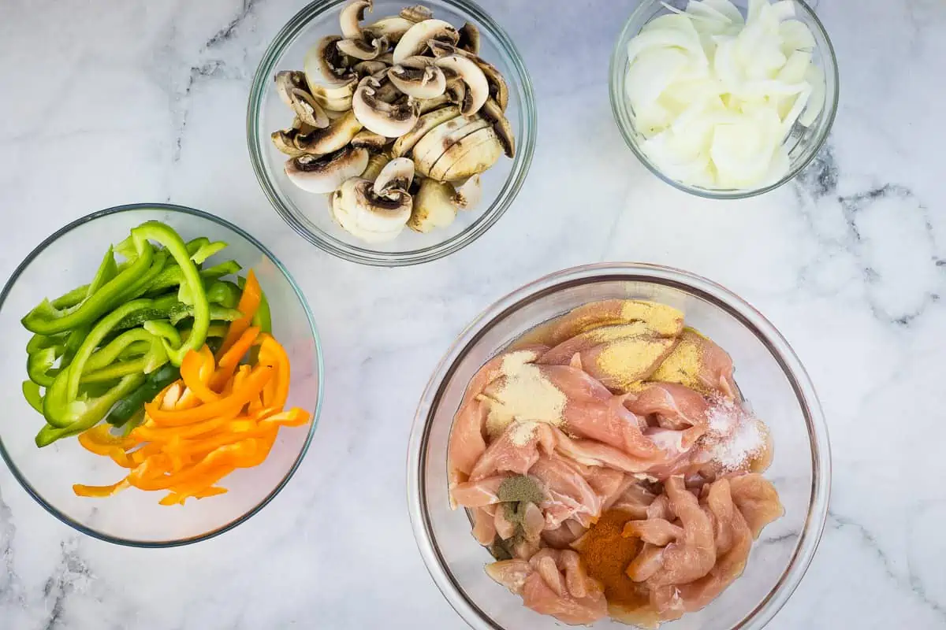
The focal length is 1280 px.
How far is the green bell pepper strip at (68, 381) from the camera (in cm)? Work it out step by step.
Edges: (147, 299), (52, 425)
Real size ≈ 9.3 cm
Size in the image = √((147 − 52)² + (425 − 299)²) = 158 px
Distance from the camera = focal length × real size ÷ size in the image = 1280 × 9.3 ÷ 158 = 75.3 cm
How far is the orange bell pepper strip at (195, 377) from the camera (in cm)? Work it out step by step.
Edges: (205, 345), (205, 403)
Real size ≈ 3.4 cm
Size in the image = 403 − 345 = 58 px
Distance from the camera = focal length × real size ÷ size in the image = 1280 × 3.4 ÷ 58 = 75.0 cm
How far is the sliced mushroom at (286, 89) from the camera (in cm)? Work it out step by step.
Edges: (289, 70), (290, 107)
Real size ≈ 2.2 cm
Size in the image = √((290 − 289)² + (107 − 70)²) = 37 px
Distance from the camera = focal length × real size ÷ size in the image = 1280 × 2.2 ÷ 37 = 76.1 cm
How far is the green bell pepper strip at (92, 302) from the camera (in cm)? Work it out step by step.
Edges: (23, 325), (153, 254)
Real size ≈ 8.8 cm
Size in the image = √((153 − 23)² + (325 − 254)²) = 148 px
Distance from the camera = focal length × real size ÷ size in the image = 1280 × 8.8 ÷ 148 = 76.1 cm
